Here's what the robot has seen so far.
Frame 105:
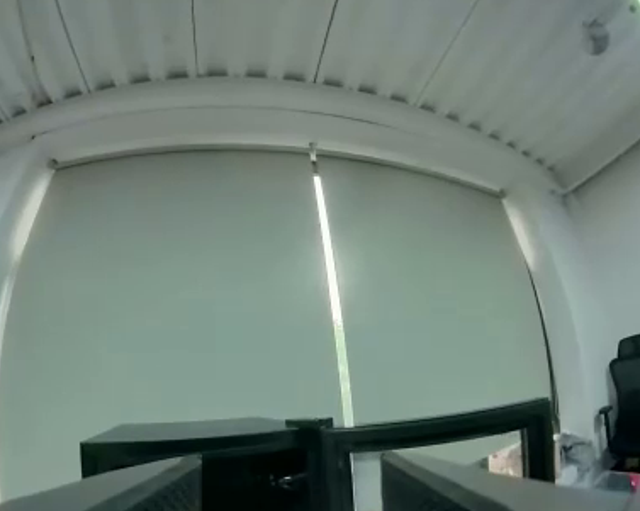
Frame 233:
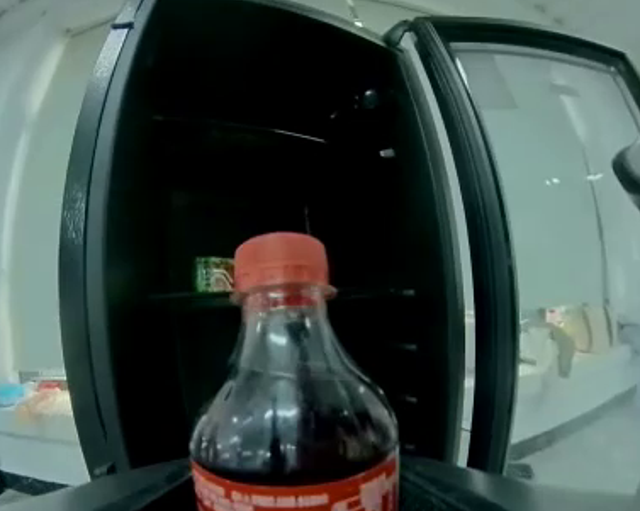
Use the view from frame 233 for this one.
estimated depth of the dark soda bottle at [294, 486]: 4 centimetres
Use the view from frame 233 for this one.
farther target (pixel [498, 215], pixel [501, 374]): pixel [498, 215]
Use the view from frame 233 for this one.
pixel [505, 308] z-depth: 24 centimetres
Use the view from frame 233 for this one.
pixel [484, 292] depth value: 26 centimetres
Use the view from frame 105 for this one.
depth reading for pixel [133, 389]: 84 centimetres
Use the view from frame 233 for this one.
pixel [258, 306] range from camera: 7 centimetres
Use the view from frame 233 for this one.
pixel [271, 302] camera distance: 7 centimetres
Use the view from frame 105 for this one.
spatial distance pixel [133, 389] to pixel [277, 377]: 66 centimetres
